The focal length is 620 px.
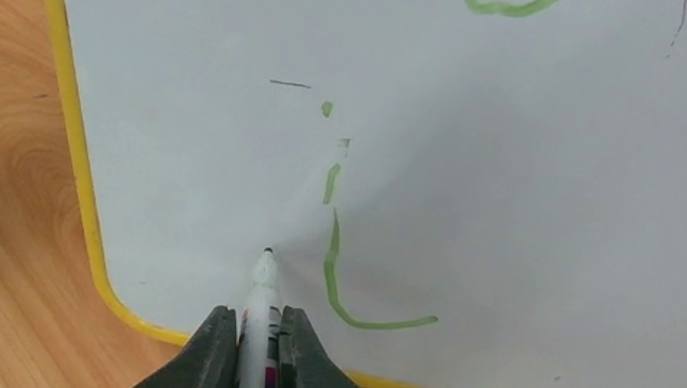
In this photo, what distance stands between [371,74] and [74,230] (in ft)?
0.573

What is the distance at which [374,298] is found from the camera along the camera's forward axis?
0.199m

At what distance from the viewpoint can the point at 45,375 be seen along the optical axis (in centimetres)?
24.5

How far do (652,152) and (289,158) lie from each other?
9.5 centimetres

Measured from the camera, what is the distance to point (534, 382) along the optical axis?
20.1 cm

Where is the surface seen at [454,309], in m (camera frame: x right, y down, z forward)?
(0.034, 0.036, 0.195)

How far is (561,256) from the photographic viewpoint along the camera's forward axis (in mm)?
181

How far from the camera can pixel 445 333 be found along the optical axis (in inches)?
7.84

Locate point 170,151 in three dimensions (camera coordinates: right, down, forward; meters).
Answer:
(-0.054, -0.013, 0.189)

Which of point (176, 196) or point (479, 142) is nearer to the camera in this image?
point (479, 142)

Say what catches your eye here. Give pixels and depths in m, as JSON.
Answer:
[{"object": "L-shaped green stroke", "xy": [332, 285], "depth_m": 0.200}, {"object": "white marker", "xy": [257, 333], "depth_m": 0.130}]

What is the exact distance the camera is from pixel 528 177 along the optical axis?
0.568 ft

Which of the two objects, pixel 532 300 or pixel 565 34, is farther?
pixel 532 300

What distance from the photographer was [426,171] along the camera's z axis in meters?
0.178

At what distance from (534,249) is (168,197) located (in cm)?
11.2

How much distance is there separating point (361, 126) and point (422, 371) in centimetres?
8.7

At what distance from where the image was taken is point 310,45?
16.9 cm
